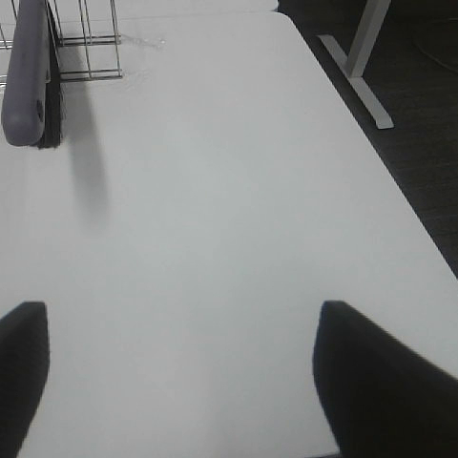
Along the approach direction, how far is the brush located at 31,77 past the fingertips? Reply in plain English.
Projected onto the approach axis, the distance from the fingertips to the brush located at 31,77 comes to 28 cm.
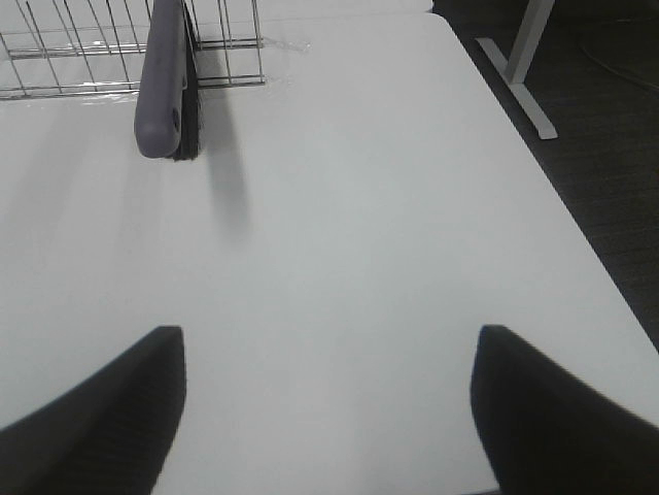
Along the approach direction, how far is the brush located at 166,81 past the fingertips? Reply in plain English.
Projected onto the approach axis, the distance from the fingertips to the brush located at 166,81 comes to 28 cm.
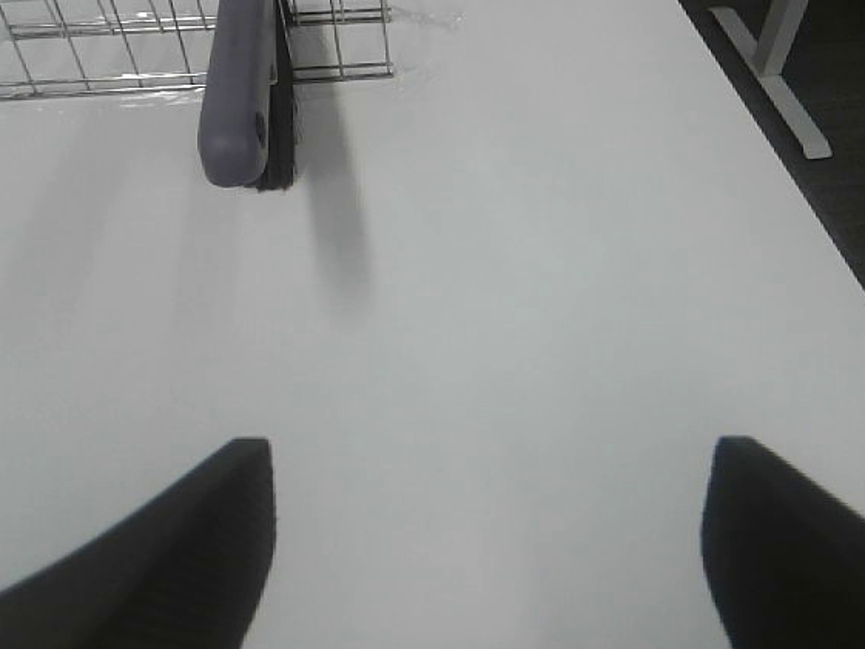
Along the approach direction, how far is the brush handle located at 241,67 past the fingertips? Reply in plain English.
Projected onto the approach axis, the distance from the fingertips to the brush handle located at 241,67 comes to 28 cm.
